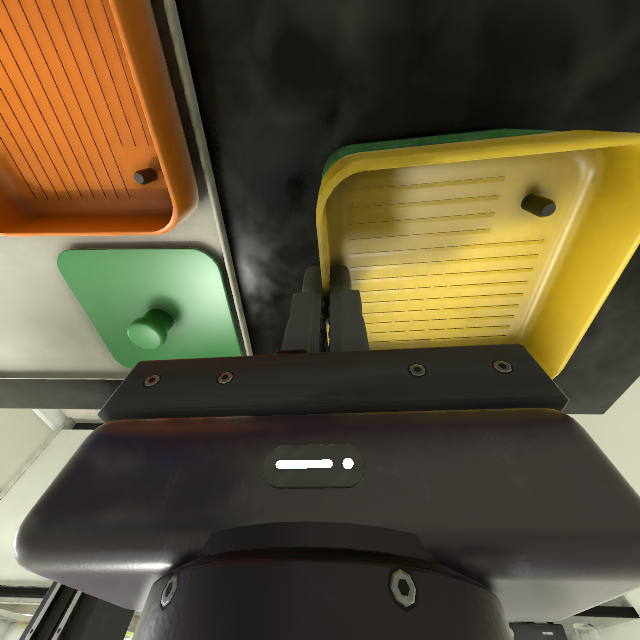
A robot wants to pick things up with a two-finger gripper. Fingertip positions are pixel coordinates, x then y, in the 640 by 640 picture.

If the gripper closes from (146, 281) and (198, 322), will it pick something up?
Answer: No

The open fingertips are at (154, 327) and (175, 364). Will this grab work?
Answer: No

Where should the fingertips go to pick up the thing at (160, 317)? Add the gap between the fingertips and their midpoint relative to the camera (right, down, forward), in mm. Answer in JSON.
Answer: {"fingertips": [[128, 304], [183, 338]], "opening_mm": 52, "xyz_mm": [-145, 2, 247]}

